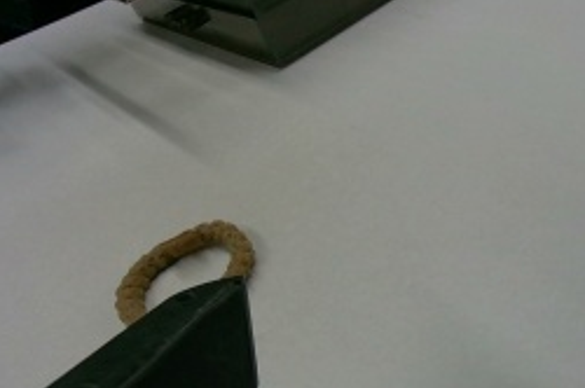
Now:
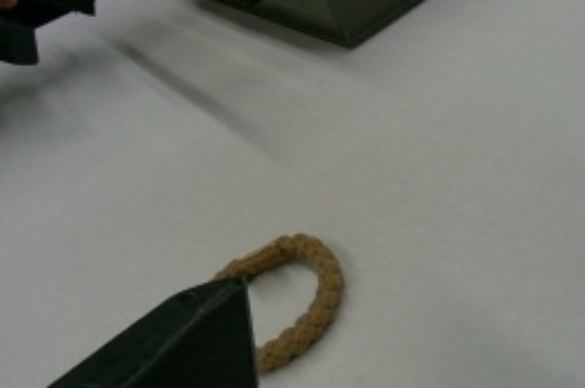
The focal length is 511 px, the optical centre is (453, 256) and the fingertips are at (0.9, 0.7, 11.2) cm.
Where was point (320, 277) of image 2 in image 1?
[232, 255]
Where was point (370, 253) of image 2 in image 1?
[280, 235]
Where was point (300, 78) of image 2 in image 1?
[234, 94]
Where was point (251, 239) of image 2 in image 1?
[176, 228]
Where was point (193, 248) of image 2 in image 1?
[122, 239]
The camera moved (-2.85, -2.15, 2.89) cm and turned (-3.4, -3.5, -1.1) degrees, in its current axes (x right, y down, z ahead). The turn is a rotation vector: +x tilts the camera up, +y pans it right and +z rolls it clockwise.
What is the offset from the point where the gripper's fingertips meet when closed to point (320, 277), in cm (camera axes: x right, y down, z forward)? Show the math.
In image 1: (232, 255)
Lens distortion: small
Without the rotation = (232, 255) rotated by (3.4, 3.5, 1.1) degrees = (268, 221)
Disparity in y = 221 - 277 = -56 px
Pixels from centre = 221 - 256 = -35 px
Depth = (focal length * move down - pixels from centre * move ahead) / disparity = (511 * (-2.15) - (-35) * 2.89) / (-56) = (-1098.65 - (-101.15)) / (-56) = -997.5 / (-56) = 17.8 cm
Right of the camera = (x - centre x) * depth / focal length = (320 - 453) * 17.8 / 511 = -4.6 cm
Down from the camera = (y - centre y) * depth / focal length = (277 - 256) * 17.8 / 511 = 0.7 cm
Offset = (right, down, depth) - fingertips = (-4.6, 0.7, 17.8) - (0.9, 0.7, 11.2) = (-5.5, 0.0, 6.6) cm
Between the fingers? no
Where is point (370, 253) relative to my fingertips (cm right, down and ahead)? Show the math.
In image 1: (280, 235)
Lens distortion: small
Without the rotation = (280, 235) rotated by (3.4, 3.5, 1.1) degrees = (314, 202)
Disparity in x = 314 - 370 = -56 px
Pixels from centre = 314 - 453 = -139 px
Depth = (focal length * move right - pixels from centre * move ahead) / disparity = (511 * (-2.85) - (-139) * 2.89) / (-56) = (-1456.35 - (-401.71)) / (-56) = -1054.64 / (-56) = 18.8 cm
Right of the camera = (x - centre x) * depth / focal length = (370 - 453) * 18.8 / 511 = -3.1 cm
Down from the camera = (y - centre y) * depth / focal length = (253 - 256) * 18.8 / 511 = -0.1 cm
Offset = (right, down, depth) - fingertips = (-3.1, -0.1, 18.8) - (0.9, 0.7, 11.2) = (-4.0, -0.8, 7.6) cm
Between the fingers? no
